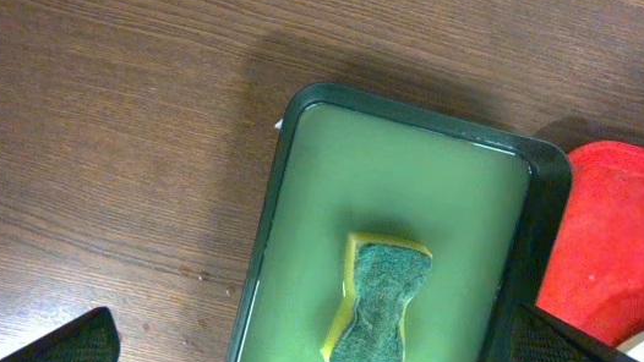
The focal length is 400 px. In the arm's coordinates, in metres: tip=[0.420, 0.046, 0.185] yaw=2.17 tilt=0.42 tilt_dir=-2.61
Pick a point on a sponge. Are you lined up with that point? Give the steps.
Sponge: pixel (386, 261)
Spot straight below the gripper: (306, 224)
Gap right in the image ≈ 0.053 m
Gap up in the image ≈ -0.022 m
Image right, in the arm's axes = (cos(yaw), sin(yaw)) = (cos(2.17), sin(2.17)) = (-0.564, 0.826)
Image up, in the arm's axes = (-sin(yaw), cos(yaw)) = (-0.826, -0.564)
Move = gap right · image right + gap up · image up = 0.053 · (-0.564, 0.826) + (-0.022) · (-0.826, -0.564) = (-0.012, 0.056) m
New position = tip + move = (0.420, 0.046) + (-0.012, 0.056) = (0.408, 0.102) m
Length of the move = √((-0.012)² + 0.056²) = 0.057 m
Lined up (within 0.02 m)? 0.057 ≥ 0.02, so no
